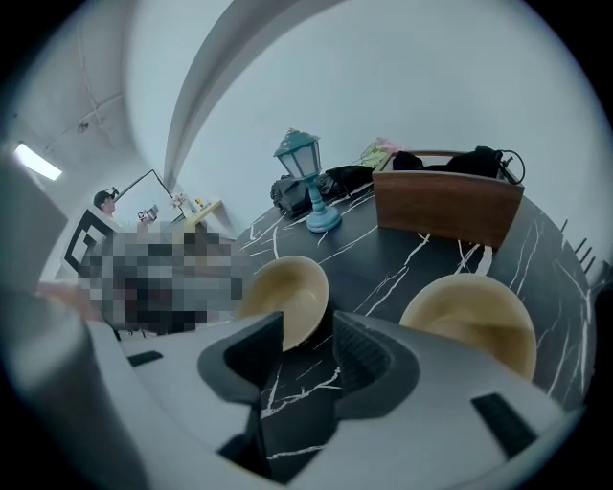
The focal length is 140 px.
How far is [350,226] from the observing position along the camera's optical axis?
0.880 ft

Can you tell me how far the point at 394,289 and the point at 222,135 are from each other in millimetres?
1113

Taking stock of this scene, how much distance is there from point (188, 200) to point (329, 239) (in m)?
2.701

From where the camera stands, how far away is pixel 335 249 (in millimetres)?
239

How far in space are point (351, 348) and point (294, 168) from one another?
0.790ft

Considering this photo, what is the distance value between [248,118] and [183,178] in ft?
5.442

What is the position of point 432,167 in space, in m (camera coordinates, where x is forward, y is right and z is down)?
(0.174, 0.204, -0.121)

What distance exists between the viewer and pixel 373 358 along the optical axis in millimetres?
60

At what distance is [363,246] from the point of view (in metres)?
0.219

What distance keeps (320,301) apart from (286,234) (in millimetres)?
202

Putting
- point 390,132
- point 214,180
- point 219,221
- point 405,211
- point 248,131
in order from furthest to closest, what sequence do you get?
point 219,221 > point 214,180 > point 248,131 > point 390,132 > point 405,211

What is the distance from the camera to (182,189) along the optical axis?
177.5cm

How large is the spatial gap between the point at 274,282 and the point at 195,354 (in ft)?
0.517

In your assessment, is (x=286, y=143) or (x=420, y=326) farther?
(x=286, y=143)

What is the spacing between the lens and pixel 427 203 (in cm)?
15.5

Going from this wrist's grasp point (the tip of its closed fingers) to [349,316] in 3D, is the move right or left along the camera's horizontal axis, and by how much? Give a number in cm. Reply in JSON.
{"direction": "right", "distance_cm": 3.6}

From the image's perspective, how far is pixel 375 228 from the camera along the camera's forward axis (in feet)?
0.781

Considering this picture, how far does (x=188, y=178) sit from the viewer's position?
1399 mm

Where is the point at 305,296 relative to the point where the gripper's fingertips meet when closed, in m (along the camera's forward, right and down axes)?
(0.074, 0.005, 0.016)

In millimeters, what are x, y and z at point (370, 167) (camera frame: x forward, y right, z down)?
(348, 173, -203)

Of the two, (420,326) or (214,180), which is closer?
(420,326)

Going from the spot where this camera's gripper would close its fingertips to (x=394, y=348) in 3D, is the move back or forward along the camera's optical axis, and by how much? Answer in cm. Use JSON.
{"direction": "back", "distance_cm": 5.4}

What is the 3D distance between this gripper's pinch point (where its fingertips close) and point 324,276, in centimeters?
5.0

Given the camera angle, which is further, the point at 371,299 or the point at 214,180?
the point at 214,180

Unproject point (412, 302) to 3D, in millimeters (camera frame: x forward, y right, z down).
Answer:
(91, 81, 46)

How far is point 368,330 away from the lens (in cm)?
7.0

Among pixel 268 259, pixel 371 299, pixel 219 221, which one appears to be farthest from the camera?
pixel 219 221
